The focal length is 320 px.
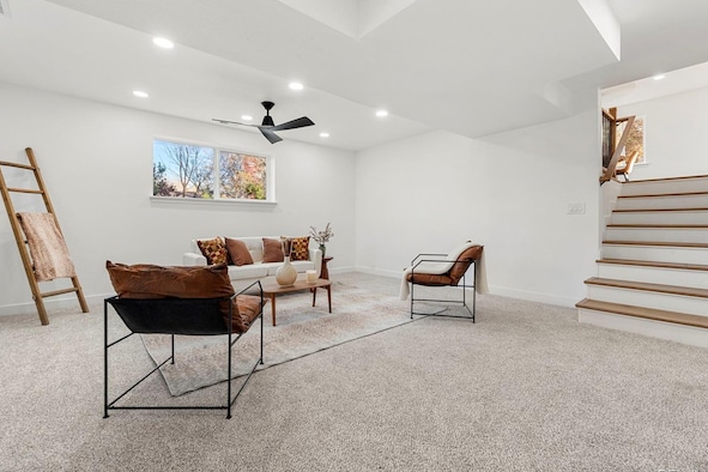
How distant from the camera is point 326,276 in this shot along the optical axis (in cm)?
487

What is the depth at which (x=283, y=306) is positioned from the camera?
154 inches

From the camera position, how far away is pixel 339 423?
1.63 m

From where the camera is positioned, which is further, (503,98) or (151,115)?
(151,115)

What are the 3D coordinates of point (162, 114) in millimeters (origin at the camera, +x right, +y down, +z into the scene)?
(-2748, -1750, 4552)

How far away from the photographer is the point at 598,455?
4.65 ft

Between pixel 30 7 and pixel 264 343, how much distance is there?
3.03 m

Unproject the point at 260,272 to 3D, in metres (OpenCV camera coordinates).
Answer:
(-1.30, 0.50, 4.46)

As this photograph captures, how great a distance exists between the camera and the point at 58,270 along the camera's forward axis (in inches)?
137

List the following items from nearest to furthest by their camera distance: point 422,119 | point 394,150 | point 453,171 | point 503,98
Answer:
point 503,98, point 422,119, point 453,171, point 394,150

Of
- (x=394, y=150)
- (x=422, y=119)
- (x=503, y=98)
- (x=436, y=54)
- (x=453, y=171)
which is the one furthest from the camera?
(x=394, y=150)

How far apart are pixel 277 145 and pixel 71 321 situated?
12.6 feet

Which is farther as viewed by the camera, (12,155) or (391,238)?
(391,238)

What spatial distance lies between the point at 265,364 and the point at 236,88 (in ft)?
9.86

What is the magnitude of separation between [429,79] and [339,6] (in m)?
1.06

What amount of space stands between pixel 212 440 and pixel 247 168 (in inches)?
187

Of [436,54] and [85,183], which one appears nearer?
[436,54]

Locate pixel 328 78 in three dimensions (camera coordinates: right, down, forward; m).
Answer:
(-0.22, -1.40, 2.82)

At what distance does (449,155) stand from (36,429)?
527cm

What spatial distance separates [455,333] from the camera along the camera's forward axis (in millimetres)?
2959

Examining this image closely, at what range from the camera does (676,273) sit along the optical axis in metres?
3.17

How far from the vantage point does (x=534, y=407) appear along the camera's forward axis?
5.81ft

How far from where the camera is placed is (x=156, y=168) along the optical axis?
4.69 metres
